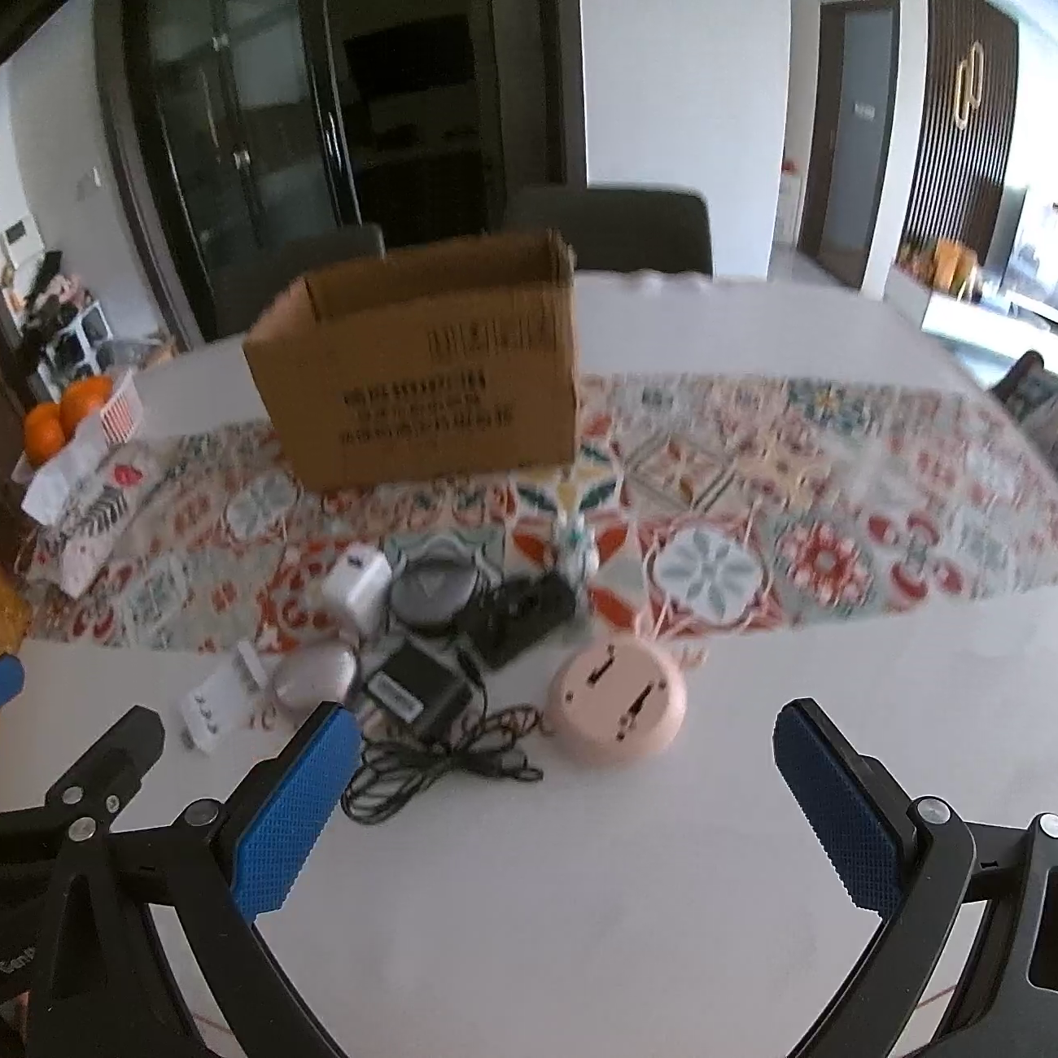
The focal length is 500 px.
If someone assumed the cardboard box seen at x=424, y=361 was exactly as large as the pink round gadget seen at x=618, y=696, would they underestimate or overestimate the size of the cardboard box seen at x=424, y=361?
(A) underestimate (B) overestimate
A
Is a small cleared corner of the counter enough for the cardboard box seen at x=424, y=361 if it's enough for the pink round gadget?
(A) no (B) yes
A
